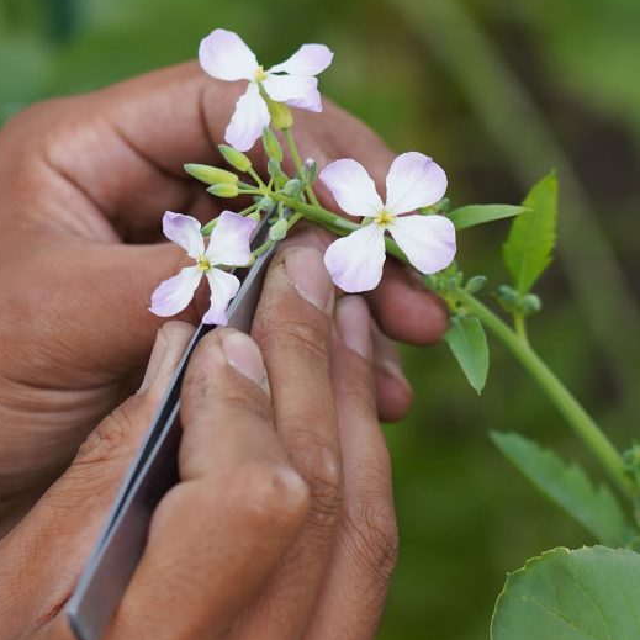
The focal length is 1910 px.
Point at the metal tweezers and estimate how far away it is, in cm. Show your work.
Pixel: (151, 479)
Opposite edges: (77, 638), (265, 220)
Apparent size = √((265 - 77)² + (638 - 220)²) = 458 px
Physical size ≈ 9.6 cm
Depth = focal length · physical size / apparent size = 1910 · 9.6 / 458 = 40.0 cm
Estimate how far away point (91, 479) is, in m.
0.425
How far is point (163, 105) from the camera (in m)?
0.527
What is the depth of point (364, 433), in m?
0.454
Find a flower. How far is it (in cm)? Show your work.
Pixel: (389, 216)
Opposite edges: (333, 281), (437, 164)
Apparent size = √((437 - 333)² + (281 - 164)²) = 157 px
Physical size ≈ 3.5 cm
Depth = focal length · physical size / apparent size = 1910 · 3.5 / 157 = 42.6 cm
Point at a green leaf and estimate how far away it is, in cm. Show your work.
Pixel: (533, 236)
Opposite edges: (518, 290), (549, 173)
Apparent size = √((549 - 518)² + (290 - 173)²) = 121 px
Physical size ≈ 2.9 cm
Depth = focal length · physical size / apparent size = 1910 · 2.9 / 121 = 45.8 cm
